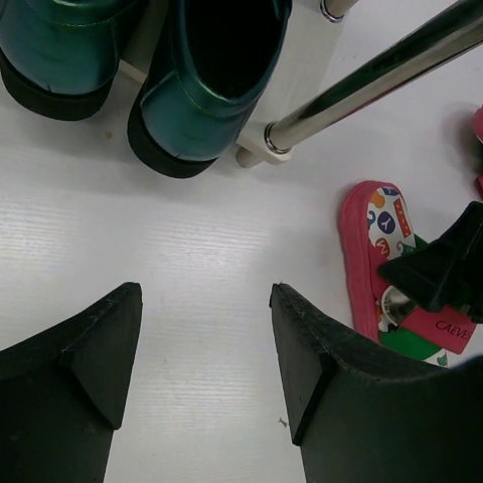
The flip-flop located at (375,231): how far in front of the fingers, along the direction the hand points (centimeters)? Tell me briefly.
Something like 20.1 cm.
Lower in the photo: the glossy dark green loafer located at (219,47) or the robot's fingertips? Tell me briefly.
In the photo, the robot's fingertips appear lower than the glossy dark green loafer located at (219,47).
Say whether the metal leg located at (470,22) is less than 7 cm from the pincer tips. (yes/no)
No.
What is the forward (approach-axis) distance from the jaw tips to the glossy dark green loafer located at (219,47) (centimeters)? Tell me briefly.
Approx. 16.9 cm.
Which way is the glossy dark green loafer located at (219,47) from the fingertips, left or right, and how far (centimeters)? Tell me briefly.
Probably 0.6 cm to the right.
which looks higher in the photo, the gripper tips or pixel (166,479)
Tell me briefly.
In the photo, the gripper tips appear higher than pixel (166,479).
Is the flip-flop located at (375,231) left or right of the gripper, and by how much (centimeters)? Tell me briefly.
About 17.6 cm to the right, I think.
